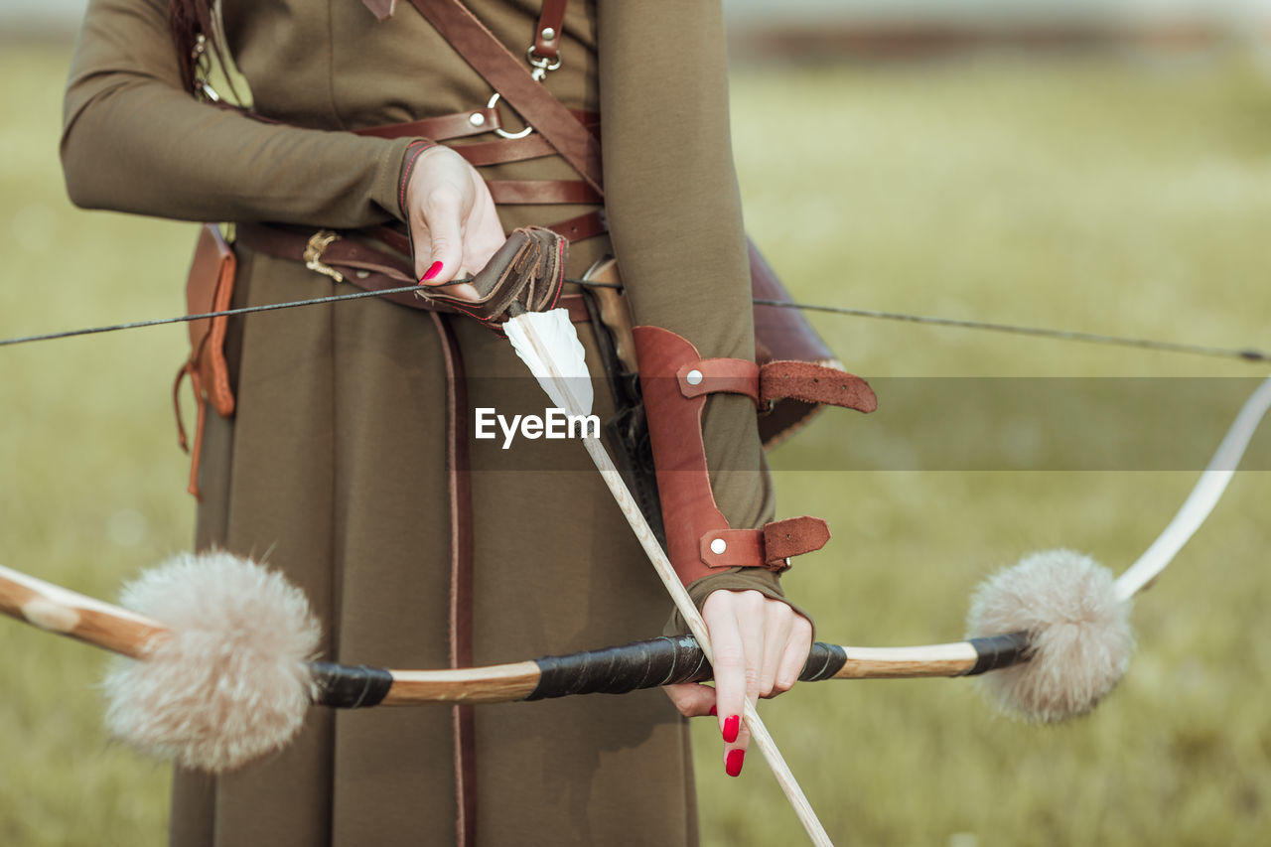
Question: What's the z-distance of the leather arm bracer from the camera (meters)?
Answer: 1.28 m.

Question: Between the white fur ball at pixel (214, 664) and the leather pouch, which is at greater depth?
Answer: The leather pouch.

Question: Give me the depth of the spot at pixel (289, 27). I need it in meters.
Answer: 1.37 m.

